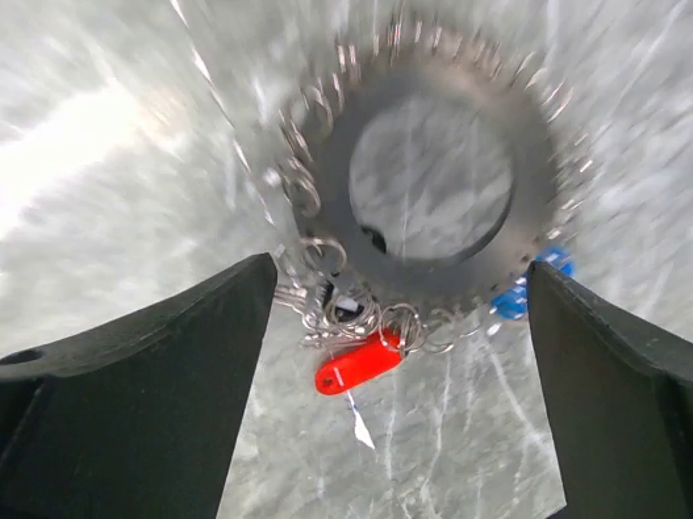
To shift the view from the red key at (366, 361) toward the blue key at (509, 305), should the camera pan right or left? right
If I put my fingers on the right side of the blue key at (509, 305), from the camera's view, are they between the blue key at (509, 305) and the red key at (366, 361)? no
